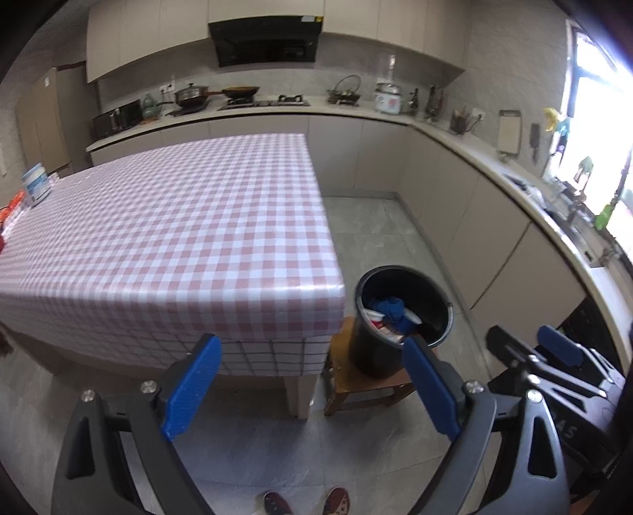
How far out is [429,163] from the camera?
1470 millimetres

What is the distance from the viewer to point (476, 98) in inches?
51.11

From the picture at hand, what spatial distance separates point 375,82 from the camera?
1.74 metres

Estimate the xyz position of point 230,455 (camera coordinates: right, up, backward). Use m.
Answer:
(-0.315, -0.751, -0.729)

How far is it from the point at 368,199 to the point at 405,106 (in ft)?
3.36

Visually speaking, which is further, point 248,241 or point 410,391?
point 410,391

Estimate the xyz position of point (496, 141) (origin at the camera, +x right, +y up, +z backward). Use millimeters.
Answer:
(1464, 997, -1256)

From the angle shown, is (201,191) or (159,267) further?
(201,191)

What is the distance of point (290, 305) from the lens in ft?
0.84

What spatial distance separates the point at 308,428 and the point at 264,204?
0.90 metres

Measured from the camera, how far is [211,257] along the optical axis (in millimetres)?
292

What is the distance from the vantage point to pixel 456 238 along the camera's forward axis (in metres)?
1.30

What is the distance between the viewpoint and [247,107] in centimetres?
148.4

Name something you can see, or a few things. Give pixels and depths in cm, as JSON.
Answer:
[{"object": "checked counter", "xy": [178, 238], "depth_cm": 31.8}]

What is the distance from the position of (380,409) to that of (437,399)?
104.3cm

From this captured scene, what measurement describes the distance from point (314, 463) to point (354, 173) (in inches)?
80.29

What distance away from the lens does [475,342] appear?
1129mm

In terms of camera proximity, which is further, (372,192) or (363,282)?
(372,192)
